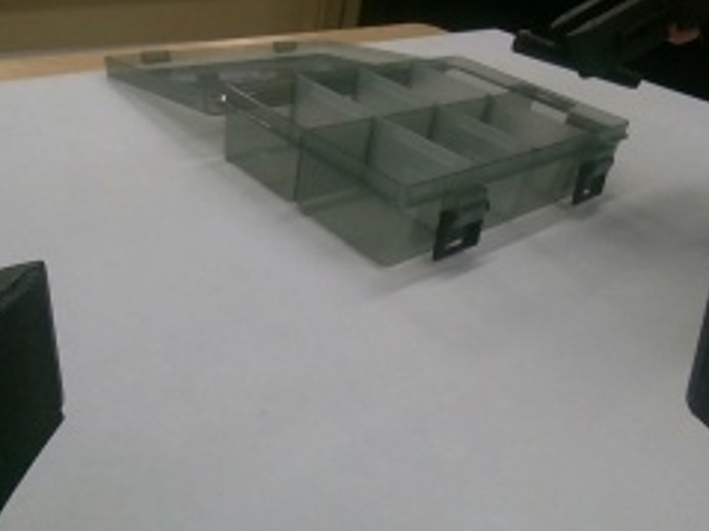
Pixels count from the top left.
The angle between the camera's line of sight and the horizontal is 33 degrees.
